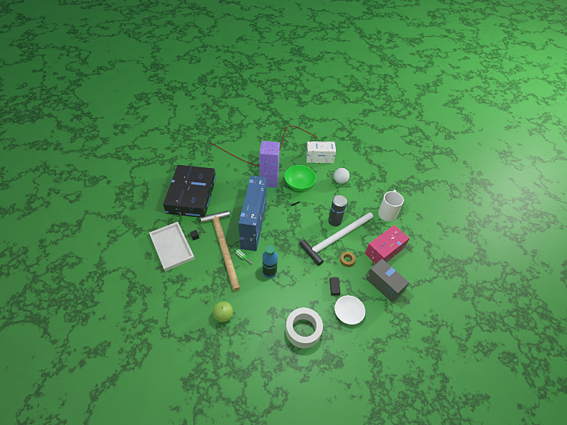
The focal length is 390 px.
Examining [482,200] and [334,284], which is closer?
[334,284]

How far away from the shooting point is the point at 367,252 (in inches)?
56.30

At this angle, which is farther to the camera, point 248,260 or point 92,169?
point 92,169

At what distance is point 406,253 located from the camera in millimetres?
1456

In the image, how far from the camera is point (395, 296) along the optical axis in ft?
4.248

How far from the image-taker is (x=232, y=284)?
52.23 inches

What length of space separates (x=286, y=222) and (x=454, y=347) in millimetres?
721

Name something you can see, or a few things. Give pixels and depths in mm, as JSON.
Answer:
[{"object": "block", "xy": [334, 286], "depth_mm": 1341}, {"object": "box", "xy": [387, 245], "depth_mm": 1392}, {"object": "hammer", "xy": [332, 239], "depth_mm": 1453}]

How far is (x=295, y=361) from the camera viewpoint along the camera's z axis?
1.199 metres

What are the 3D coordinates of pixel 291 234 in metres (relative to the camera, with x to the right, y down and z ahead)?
(0.029, 0.084, 1.488)

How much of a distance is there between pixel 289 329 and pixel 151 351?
0.433 m

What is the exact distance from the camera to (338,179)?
5.307 ft

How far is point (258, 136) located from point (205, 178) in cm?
38.6

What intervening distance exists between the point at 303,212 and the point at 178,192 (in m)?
0.499

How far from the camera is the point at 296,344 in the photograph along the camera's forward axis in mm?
1218

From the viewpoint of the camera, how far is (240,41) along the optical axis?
2323mm

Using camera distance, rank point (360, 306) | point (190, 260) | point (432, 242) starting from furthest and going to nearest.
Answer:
point (432, 242)
point (190, 260)
point (360, 306)

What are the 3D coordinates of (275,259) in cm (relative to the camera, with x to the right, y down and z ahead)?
(-2.7, 15.6, 128.9)
